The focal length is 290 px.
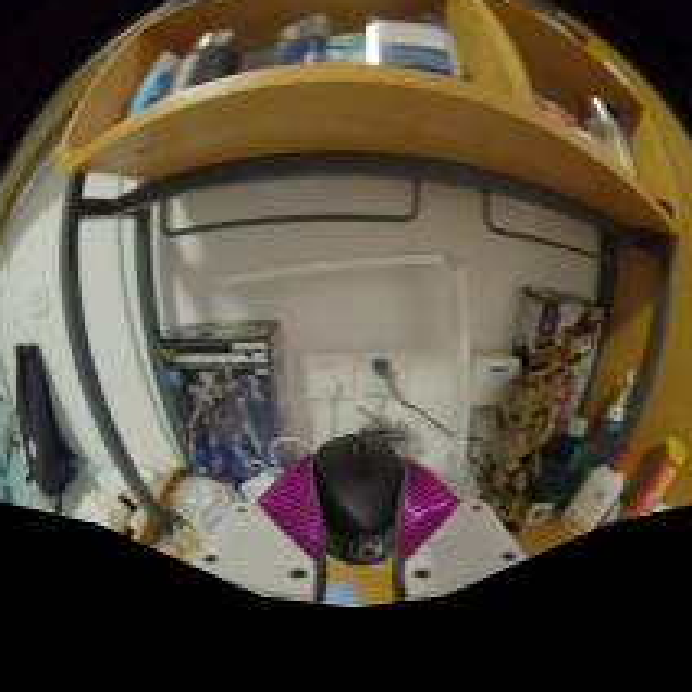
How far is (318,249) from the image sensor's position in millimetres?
414

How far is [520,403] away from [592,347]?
0.765ft

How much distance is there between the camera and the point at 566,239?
0.401 metres

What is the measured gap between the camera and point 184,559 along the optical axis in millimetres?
297

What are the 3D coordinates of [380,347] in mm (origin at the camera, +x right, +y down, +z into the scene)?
(56, 2, 468)

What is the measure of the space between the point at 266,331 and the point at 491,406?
17.59 inches

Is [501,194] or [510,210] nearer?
[501,194]

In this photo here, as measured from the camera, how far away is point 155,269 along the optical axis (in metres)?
0.409

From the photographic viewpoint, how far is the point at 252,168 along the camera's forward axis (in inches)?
9.63

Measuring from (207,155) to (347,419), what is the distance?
465mm

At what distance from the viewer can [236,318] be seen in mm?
445

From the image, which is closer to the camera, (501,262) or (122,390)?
(501,262)

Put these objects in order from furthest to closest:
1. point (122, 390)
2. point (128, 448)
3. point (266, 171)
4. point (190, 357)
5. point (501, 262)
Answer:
point (128, 448), point (122, 390), point (501, 262), point (190, 357), point (266, 171)

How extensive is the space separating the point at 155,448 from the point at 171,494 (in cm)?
17.1

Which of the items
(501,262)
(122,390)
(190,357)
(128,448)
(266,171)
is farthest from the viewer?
(128,448)

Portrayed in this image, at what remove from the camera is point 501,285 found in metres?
0.436

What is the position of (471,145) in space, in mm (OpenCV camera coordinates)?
(112, -183, 191)

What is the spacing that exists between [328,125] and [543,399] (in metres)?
0.544

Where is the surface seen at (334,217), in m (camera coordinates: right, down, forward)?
(-0.013, -0.137, 0.282)

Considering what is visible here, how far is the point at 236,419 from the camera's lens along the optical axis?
0.418 m

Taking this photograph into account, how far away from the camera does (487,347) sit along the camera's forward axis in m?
0.475

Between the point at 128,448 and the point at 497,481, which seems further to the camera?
the point at 128,448

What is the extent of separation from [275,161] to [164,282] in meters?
0.311
